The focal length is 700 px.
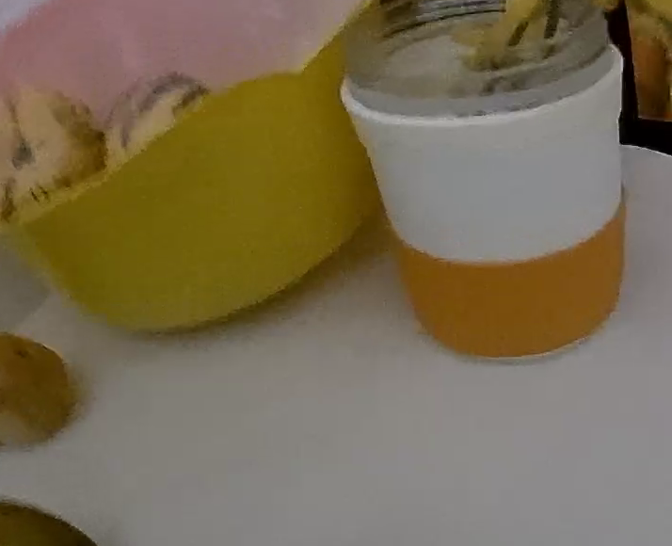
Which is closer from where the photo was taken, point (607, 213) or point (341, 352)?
point (607, 213)

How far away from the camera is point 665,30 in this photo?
111 mm

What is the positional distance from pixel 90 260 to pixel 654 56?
1.478 feet

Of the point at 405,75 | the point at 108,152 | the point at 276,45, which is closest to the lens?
the point at 405,75

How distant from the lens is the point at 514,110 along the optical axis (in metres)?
0.172

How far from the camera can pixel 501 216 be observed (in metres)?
0.193

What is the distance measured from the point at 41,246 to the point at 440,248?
129 millimetres

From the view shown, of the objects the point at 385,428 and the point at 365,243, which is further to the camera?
the point at 365,243

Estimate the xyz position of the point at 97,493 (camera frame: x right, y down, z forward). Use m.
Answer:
(-0.085, 0.076, 0.231)

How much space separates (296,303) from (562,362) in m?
0.111

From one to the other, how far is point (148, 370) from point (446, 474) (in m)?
0.137

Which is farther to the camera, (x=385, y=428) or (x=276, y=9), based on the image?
(x=276, y=9)

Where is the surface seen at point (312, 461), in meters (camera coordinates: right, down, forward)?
(-0.007, 0.060, 0.218)

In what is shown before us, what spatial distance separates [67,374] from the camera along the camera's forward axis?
0.270m

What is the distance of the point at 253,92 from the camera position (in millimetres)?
202

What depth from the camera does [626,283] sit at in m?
0.246

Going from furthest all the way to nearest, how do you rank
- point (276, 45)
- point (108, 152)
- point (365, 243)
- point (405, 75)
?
point (365, 243), point (276, 45), point (108, 152), point (405, 75)

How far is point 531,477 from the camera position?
192 mm

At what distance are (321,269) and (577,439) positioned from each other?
138 millimetres

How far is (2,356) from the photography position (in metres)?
0.251

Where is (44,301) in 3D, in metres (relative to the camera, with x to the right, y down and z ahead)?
(-0.154, 0.010, 0.353)

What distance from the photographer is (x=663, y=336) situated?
222mm

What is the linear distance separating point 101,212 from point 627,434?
6.81 inches
